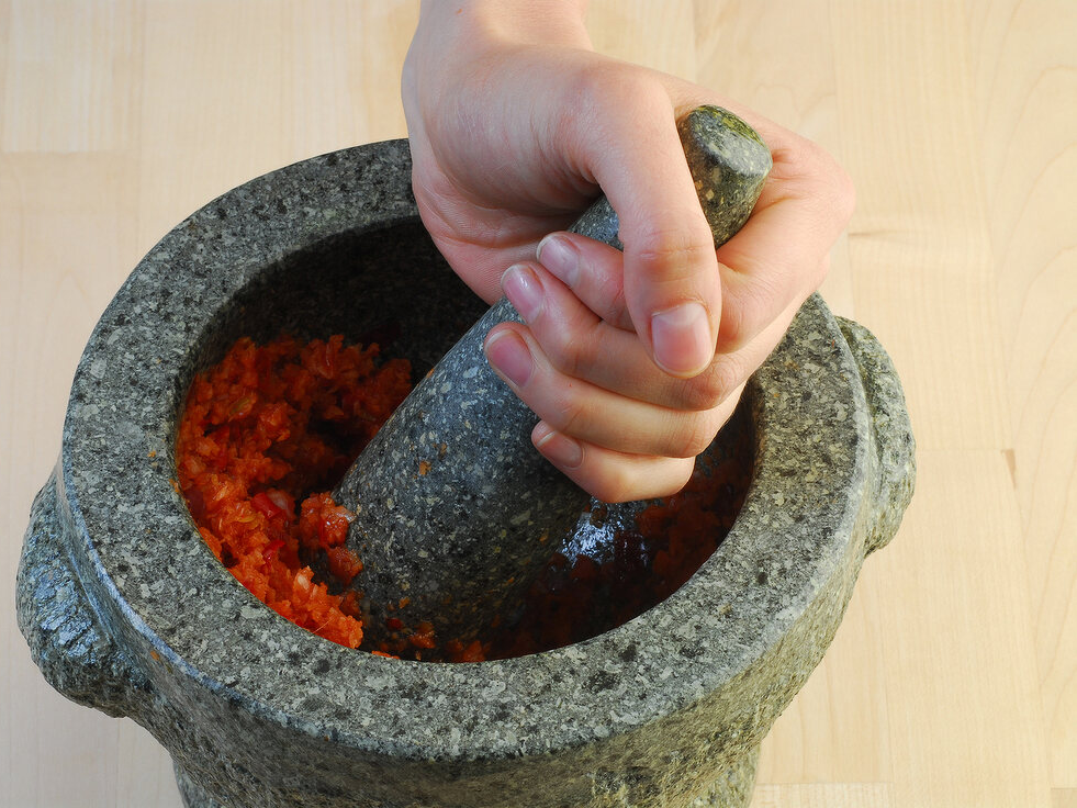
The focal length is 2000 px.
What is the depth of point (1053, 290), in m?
0.70
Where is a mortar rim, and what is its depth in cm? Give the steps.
Position in the image: (304, 642)
Opposite edges: (75, 383), (709, 691)
Apparent span = √((709 − 75)² + (691 − 383)²) = 705 px
Actual span ≈ 16.1 cm
Distance from the camera = focal length × actual span / apparent span = 2000 × 16.1 / 705 = 45.7 cm
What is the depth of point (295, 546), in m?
0.52
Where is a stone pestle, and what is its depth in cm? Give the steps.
Position in the image: (484, 459)
Opposite edges: (368, 648), (736, 116)
Apparent span = √((736 − 368)² + (648 − 116)²) = 647 px
Actual span ≈ 15.9 cm
Distance from the camera = focal length × actual span / apparent span = 2000 × 15.9 / 647 = 49.1 cm
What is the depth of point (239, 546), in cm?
50.8
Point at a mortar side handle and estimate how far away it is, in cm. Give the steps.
Position in the image: (70, 623)
Opposite edges: (34, 502), (113, 716)
Apparent span = √((113 − 34)² + (716 − 502)²) = 228 px
Actual span ≈ 5.5 cm
Distance from the camera = focal length × actual span / apparent span = 2000 × 5.5 / 228 = 48.2 cm
